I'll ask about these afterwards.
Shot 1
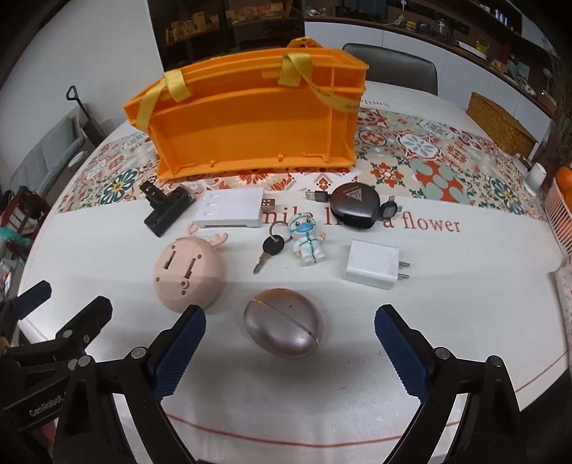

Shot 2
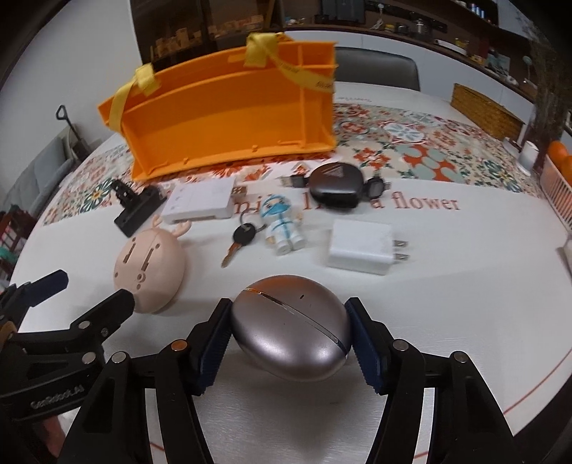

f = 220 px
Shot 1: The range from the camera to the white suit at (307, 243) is 0.200 m.
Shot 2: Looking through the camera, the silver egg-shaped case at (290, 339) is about 0.086 m away.
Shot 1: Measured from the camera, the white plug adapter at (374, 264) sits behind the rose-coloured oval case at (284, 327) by 0.026 m.
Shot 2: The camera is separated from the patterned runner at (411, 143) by 0.282 m.
